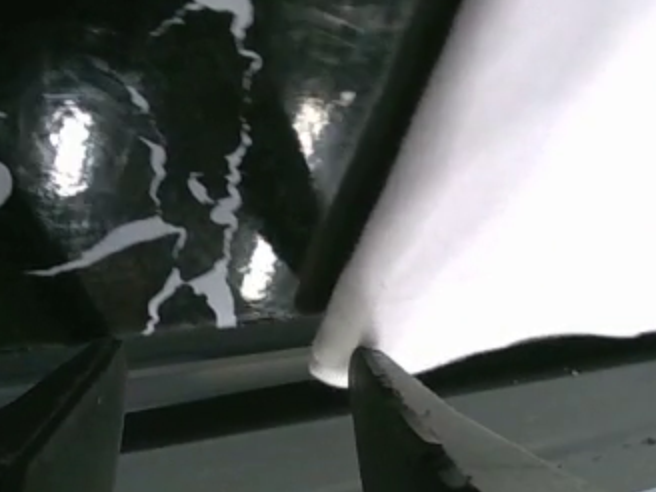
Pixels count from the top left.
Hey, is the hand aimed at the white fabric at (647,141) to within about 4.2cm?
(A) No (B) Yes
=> (A)
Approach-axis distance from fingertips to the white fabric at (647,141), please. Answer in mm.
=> 14mm
